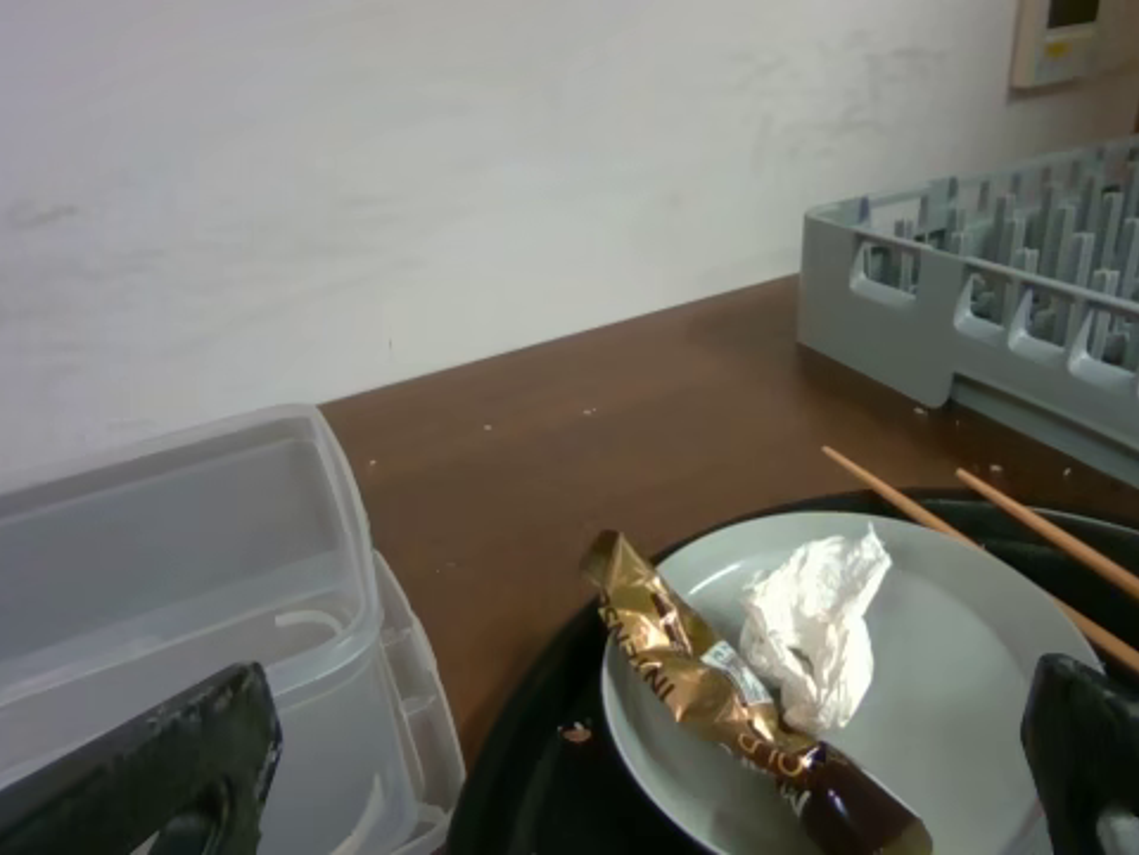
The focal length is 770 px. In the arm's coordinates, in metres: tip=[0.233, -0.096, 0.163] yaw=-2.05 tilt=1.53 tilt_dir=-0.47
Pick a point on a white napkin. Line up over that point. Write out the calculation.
White napkin: pixel (810, 597)
Going straight down, the gripper lands: below the picture
Offset right in the picture ≈ 0.049 m
Offset up in the picture ≈ 0.165 m
Picture right, in the arm's axes = (cos(yaw), sin(yaw)) = (cos(-2.05), sin(-2.05)) = (-0.461, -0.887)
Picture up, in the arm's axes = (-sin(yaw), cos(yaw)) = (0.887, -0.461)
Move = offset right × picture right + offset up × picture up = 0.049 × (-0.461, -0.887) + 0.165 × (0.887, -0.461) = (0.124, -0.120) m
Target = tip + move = (0.233, -0.096) + (0.124, -0.120) = (0.357, -0.216) m
Distance to move = √(0.124² + (-0.120)²) = 0.173 m
Lined up to begin with (within 0.02 m)? 0.173 ≥ 0.02, so no
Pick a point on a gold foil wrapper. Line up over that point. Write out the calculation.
Gold foil wrapper: pixel (698, 678)
Going straight down, the gripper lands: below the picture
Offset right in the picture ≈ 0.004 m
Offset up in the picture ≈ 0.140 m
Picture right, in the arm's axes = (cos(yaw), sin(yaw)) = (cos(-2.05), sin(-2.05)) = (-0.461, -0.887)
Picture up, in the arm's axes = (-sin(yaw), cos(yaw)) = (0.887, -0.461)
Move = offset right × picture right + offset up × picture up = 0.004 × (-0.461, -0.887) + 0.140 × (0.887, -0.461) = (0.122, -0.068) m
Target = tip + move = (0.233, -0.096) + (0.122, -0.068) = (0.355, -0.164) m
Distance to move = √(0.122² + (-0.068)²) = 0.140 m
Lined up to begin with (within 0.02 m)? 0.140 ≥ 0.02, so no
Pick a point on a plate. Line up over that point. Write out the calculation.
Plate: pixel (964, 621)
Going straight down, the gripper lands: below the picture
Offset right in the picture ≈ 0.122 m
Offset up in the picture ≈ 0.190 m
Picture right, in the arm's axes = (cos(yaw), sin(yaw)) = (cos(-2.05), sin(-2.05)) = (-0.461, -0.887)
Picture up, in the arm's axes = (-sin(yaw), cos(yaw)) = (0.887, -0.461)
Move = offset right × picture right + offset up × picture up = 0.122 × (-0.461, -0.887) + 0.190 × (0.887, -0.461) = (0.112, -0.196) m
Target = tip + move = (0.233, -0.096) + (0.112, -0.196) = (0.345, -0.292) m
Distance to move = √(0.112² + (-0.196)²) = 0.226 m
Lined up to begin with (within 0.02 m)? 0.226 ≥ 0.02, so no
